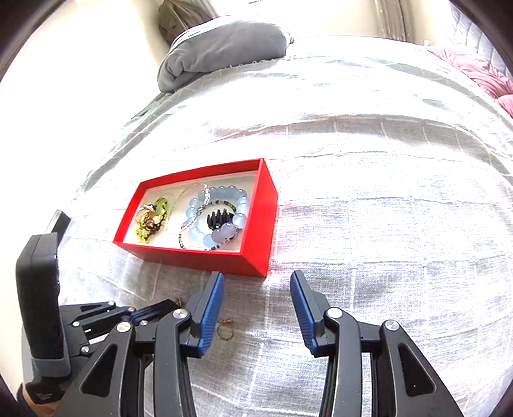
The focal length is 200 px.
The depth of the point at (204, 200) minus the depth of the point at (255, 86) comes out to -0.24 m.
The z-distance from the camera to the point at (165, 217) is 0.20 m.
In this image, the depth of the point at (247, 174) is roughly 0.18 m.
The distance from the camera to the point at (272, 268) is 0.18 m.
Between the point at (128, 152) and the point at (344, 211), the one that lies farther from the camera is the point at (128, 152).
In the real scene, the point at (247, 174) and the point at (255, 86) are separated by 0.39 m, point to point.
